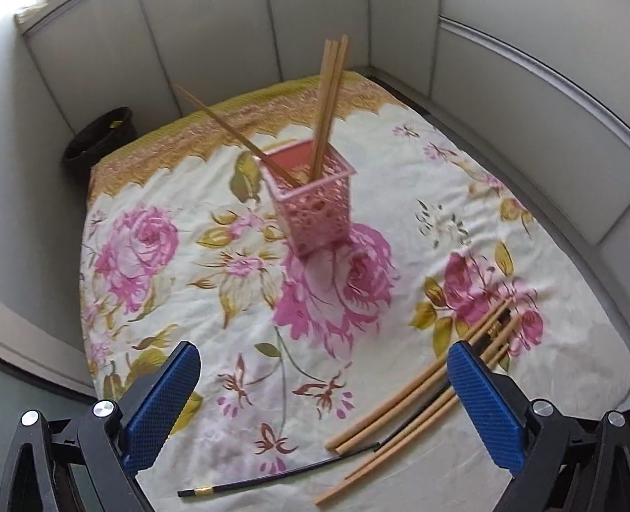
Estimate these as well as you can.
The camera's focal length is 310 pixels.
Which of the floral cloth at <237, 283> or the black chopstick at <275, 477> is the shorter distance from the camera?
The black chopstick.
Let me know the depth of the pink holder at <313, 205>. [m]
0.289 metres.
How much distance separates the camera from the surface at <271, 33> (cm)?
86.6 centimetres.
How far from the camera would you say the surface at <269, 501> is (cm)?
20.2 centimetres.
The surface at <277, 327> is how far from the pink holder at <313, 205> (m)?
0.126 metres.
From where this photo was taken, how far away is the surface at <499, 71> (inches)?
23.4 inches.
